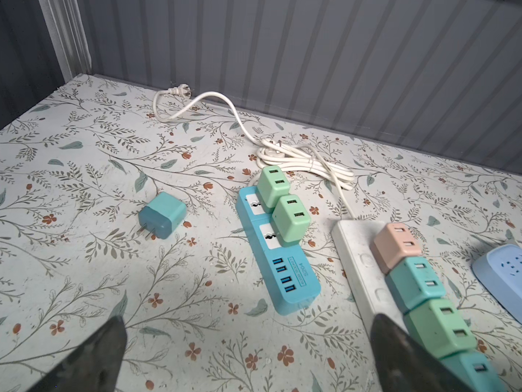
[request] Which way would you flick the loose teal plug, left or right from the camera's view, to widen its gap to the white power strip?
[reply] left
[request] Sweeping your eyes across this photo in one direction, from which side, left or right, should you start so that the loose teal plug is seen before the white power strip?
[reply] left
